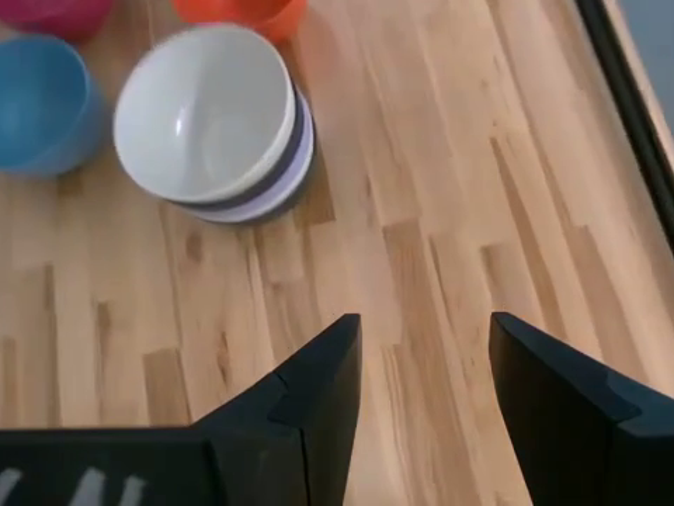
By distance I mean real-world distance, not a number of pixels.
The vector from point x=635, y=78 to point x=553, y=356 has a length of 0.51m.
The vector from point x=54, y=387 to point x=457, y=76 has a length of 0.54m.
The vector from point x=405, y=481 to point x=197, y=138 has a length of 0.37m.
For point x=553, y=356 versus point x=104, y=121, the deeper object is point x=104, y=121.
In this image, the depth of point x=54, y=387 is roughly 0.49m.
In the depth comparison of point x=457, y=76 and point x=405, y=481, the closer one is point x=405, y=481.
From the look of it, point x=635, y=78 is 0.45m from the camera.
